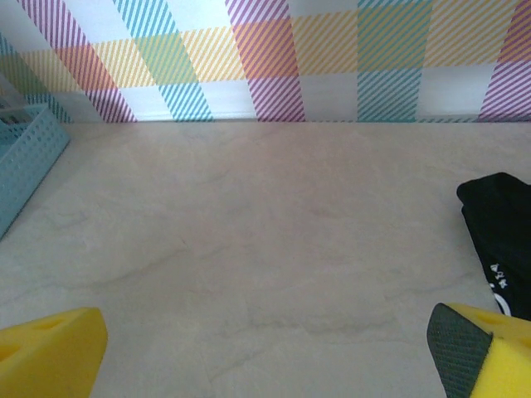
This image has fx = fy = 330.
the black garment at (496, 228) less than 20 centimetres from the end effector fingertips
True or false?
false
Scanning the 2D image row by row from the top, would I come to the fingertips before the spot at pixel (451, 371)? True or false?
true
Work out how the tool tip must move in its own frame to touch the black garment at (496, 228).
23.4 centimetres to the right, 9.7 centimetres down, 21.3 centimetres forward
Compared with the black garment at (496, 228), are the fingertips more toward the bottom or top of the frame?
bottom
